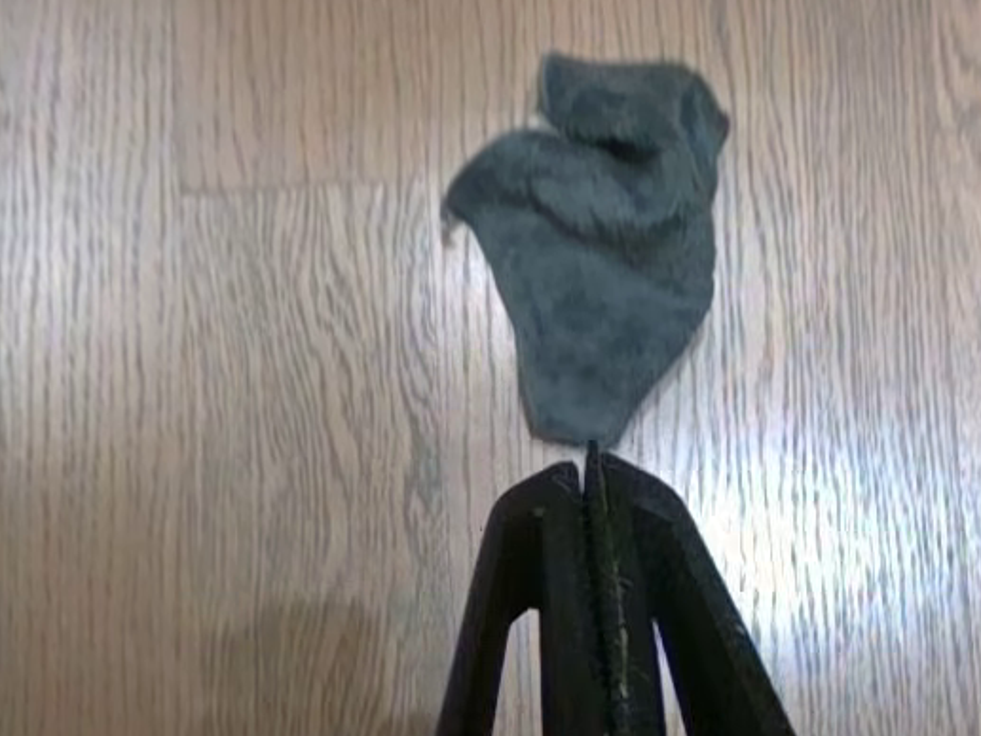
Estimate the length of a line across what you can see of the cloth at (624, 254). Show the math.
True span ~ 11.7 cm
Edge pixels: (478, 241), (714, 263)
Apparent span = sqrt((714 - 478)**2 + (263 - 241)**2) = 237 px
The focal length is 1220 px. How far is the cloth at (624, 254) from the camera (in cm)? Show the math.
Distance = focal length * true span / apparent span = 1220 * 11.7 / 237 = 60.2 cm
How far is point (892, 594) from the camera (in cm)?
58.6
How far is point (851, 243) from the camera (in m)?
0.59
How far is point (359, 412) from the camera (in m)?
0.61
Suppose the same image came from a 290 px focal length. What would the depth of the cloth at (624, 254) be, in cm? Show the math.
Distance = focal length * true span / apparent span = 290 * 11.7 / 237 = 14.3 cm
